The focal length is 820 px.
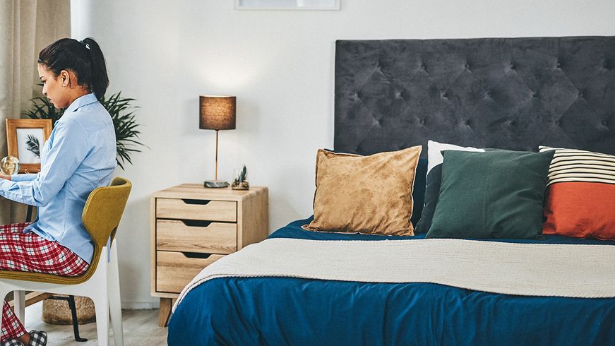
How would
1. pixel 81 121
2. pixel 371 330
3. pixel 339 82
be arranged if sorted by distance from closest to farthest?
pixel 371 330
pixel 81 121
pixel 339 82

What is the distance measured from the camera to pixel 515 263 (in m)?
3.08

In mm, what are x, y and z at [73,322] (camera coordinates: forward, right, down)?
(4018, -1163, 743)

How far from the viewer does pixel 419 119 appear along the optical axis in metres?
4.54

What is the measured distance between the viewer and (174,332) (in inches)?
112

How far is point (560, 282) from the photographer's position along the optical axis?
279cm

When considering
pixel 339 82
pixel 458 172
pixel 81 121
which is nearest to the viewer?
pixel 81 121

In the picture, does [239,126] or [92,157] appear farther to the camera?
[239,126]

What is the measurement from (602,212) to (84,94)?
2.36 meters

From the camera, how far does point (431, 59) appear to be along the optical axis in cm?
452

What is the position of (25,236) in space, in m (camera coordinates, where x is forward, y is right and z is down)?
(3.25, -1.13, 0.25)

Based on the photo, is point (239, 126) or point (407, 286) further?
point (239, 126)

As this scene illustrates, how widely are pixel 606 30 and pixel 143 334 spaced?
288 cm

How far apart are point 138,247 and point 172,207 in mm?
565

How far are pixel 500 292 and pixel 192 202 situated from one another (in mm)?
2136

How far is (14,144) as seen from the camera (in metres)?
3.97

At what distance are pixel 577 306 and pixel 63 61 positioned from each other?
85.1 inches

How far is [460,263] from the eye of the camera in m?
3.05

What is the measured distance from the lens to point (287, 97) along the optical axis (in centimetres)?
472

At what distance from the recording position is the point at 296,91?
15.5 ft

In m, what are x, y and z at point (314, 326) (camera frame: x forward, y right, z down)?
(2.75, 0.02, 0.52)

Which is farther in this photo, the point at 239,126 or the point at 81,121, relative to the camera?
the point at 239,126

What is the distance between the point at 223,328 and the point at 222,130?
2139mm
